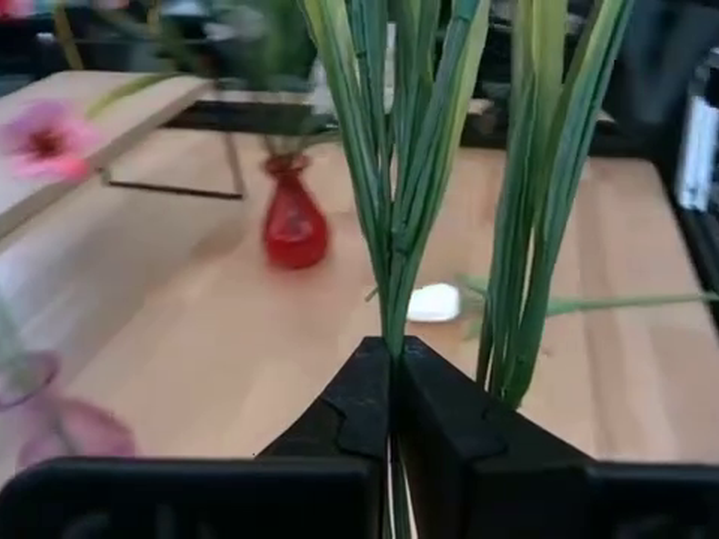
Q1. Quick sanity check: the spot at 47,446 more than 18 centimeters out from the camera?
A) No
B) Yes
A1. B) Yes

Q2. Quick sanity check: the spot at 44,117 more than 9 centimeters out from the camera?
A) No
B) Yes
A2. B) Yes

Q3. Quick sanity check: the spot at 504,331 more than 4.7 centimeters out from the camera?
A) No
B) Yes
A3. B) Yes

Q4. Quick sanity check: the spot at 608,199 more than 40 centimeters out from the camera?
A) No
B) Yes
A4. B) Yes

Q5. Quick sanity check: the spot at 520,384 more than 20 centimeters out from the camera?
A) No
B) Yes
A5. A) No

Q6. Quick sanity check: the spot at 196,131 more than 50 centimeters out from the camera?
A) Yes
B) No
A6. A) Yes

